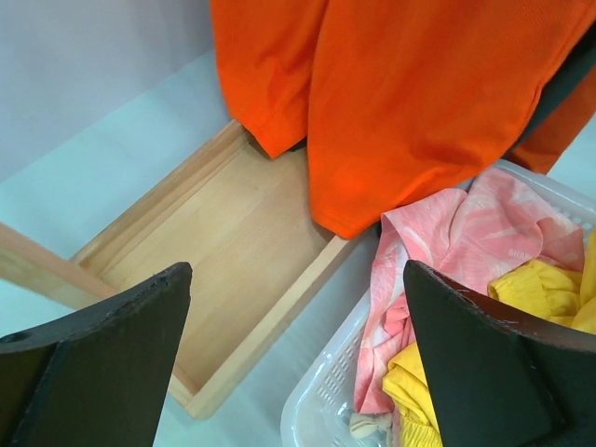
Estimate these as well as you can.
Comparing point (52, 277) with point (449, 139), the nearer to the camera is point (52, 277).
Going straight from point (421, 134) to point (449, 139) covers 31 mm.
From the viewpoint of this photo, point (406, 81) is 355 mm away.
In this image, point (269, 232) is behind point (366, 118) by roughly 67 mm.
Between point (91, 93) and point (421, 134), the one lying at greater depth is point (91, 93).
